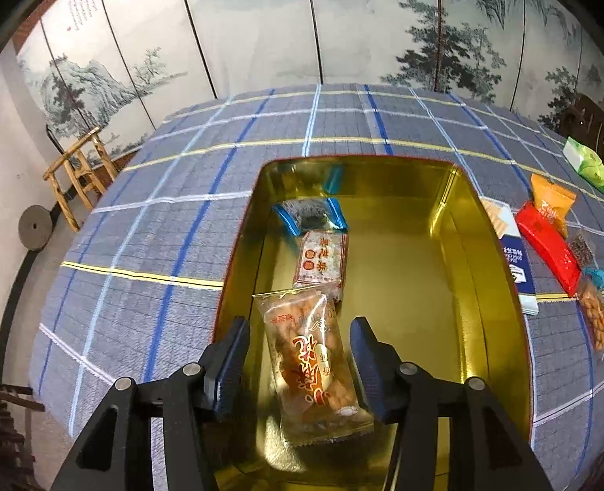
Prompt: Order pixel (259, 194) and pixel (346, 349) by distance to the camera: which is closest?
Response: Pixel (346, 349)

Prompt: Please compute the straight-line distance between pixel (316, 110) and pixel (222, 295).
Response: 36.2 cm

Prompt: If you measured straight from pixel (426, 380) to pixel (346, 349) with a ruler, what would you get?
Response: 8.8 cm

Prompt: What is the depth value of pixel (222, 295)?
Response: 12.6 cm

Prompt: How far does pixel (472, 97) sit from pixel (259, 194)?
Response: 118.9 cm

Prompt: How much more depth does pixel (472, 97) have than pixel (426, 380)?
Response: 69.3 cm

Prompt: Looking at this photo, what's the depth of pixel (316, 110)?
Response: 37.1 cm

